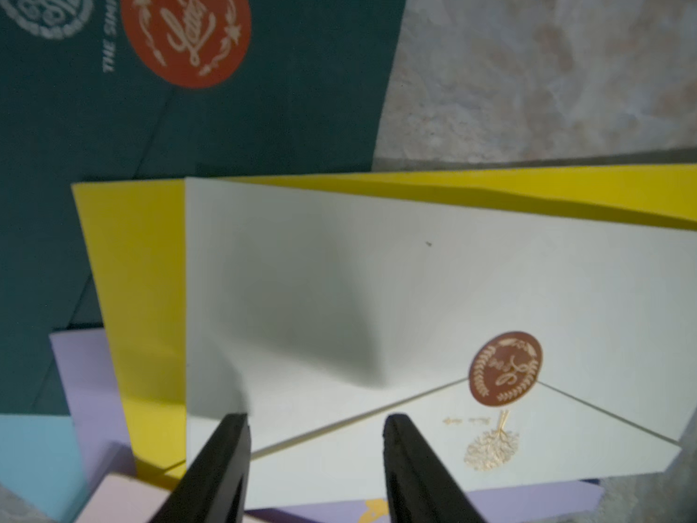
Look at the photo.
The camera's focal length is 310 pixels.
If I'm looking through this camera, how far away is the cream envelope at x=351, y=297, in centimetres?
~10.7 cm

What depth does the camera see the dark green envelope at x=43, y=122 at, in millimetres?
~79 mm

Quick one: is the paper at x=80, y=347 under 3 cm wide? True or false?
true

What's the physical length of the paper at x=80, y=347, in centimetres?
~5.0 cm

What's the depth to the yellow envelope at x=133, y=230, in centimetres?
~9.3 cm

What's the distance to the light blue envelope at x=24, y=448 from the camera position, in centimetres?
~10.7 cm

